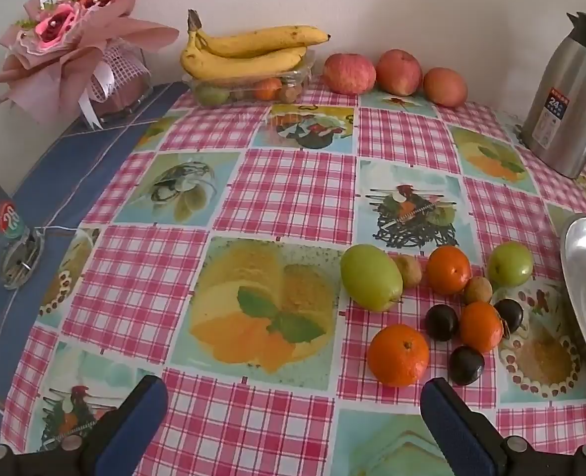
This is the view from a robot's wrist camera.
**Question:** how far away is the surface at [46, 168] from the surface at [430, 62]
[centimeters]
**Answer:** Close to 67.6cm.

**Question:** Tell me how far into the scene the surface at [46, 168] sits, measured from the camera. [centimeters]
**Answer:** I'd estimate 39.5cm.

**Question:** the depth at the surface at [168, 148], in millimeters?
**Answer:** 361mm.

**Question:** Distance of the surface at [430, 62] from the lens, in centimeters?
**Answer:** It's roughly 42.4cm from the lens.

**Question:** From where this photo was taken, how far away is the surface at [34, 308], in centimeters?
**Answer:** Close to 22.6cm.

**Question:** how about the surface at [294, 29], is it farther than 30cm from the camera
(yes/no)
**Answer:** yes

